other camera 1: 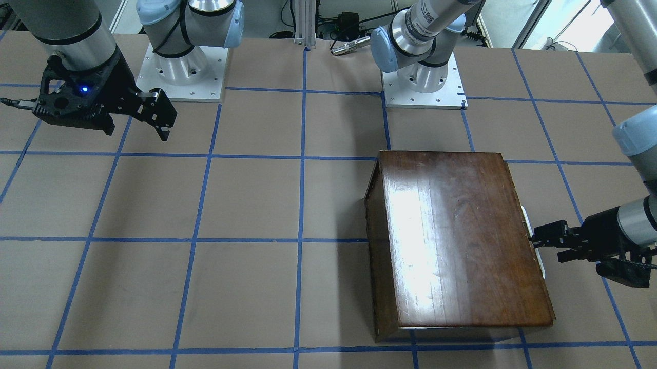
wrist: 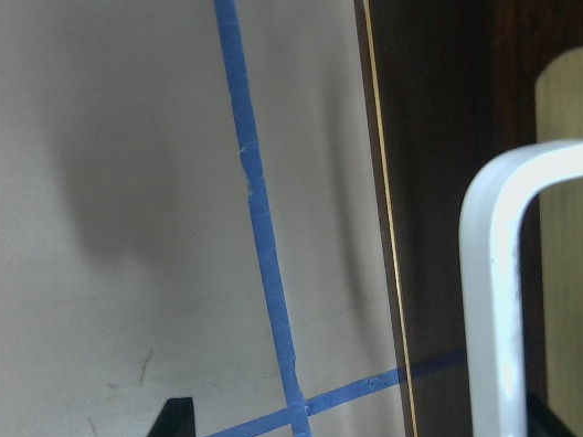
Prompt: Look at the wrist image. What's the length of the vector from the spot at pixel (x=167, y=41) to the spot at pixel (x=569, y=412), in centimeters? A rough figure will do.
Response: Straight line: 21 centimetres.

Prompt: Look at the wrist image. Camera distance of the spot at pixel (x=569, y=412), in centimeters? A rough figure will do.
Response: It's about 14 centimetres away.

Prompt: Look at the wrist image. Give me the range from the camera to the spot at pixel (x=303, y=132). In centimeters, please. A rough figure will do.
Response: It's roughly 26 centimetres from the lens.

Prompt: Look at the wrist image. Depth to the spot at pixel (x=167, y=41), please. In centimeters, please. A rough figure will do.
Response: The depth is 23 centimetres.

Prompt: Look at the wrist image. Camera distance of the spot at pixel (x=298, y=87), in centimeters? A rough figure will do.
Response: I'd say 25 centimetres.

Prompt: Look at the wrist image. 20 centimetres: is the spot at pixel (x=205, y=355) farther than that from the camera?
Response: yes

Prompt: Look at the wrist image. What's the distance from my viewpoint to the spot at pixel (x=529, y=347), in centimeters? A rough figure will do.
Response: Estimated at 15 centimetres.

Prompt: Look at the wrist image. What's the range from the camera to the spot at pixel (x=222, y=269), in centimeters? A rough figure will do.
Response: 26 centimetres or so.

